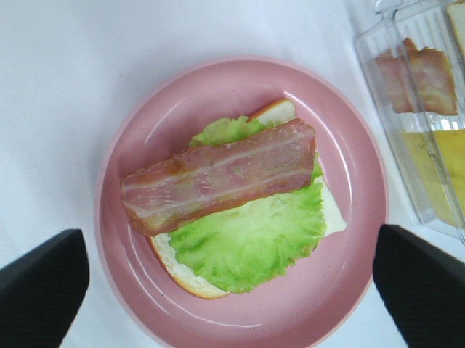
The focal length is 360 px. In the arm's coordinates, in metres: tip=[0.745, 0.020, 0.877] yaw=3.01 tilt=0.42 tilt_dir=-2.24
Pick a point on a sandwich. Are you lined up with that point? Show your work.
Sandwich: pixel (237, 206)
Where the gripper would land: (189, 207)
Error right in the image ~ 0.032 m
Error up in the image ~ -0.001 m
Image right, in the arm's axes = (cos(yaw), sin(yaw)) = (cos(3.01), sin(3.01)) = (-0.991, 0.131)
Image up, in the arm's axes = (-sin(yaw), cos(yaw)) = (-0.131, -0.991)
Move = error right * image right + error up * image up = 0.032 * (-0.991, 0.131) + (-0.001) * (-0.131, -0.991) = (-0.032, 0.005) m
Goal = tip + move = (0.745, 0.020) + (-0.032, 0.005) = (0.713, 0.025) m
Distance to move = sqrt((-0.032)**2 + 0.005**2) = 0.032 m
Lined up (within 0.02 m)? 0.032 >= 0.02, so no
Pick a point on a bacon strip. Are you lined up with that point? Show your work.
Bacon strip: pixel (204, 180)
Where the gripper would land: (189, 207)
Error right in the image ~ 0.009 m
Error up in the image ~ 0.016 m
Image right, in the arm's axes = (cos(yaw), sin(yaw)) = (cos(3.01), sin(3.01)) = (-0.991, 0.131)
Image up, in the arm's axes = (-sin(yaw), cos(yaw)) = (-0.131, -0.991)
Move = error right * image right + error up * image up = 0.009 * (-0.991, 0.131) + 0.016 * (-0.131, -0.991) = (-0.011, -0.015) m
Goal = tip + move = (0.745, 0.020) + (-0.011, -0.015) = (0.734, 0.005) m
Distance to move = sqrt((-0.011)**2 + (-0.015)**2) = 0.019 m
Lined up (within 0.02 m)? 0.019 < 0.02, so yes
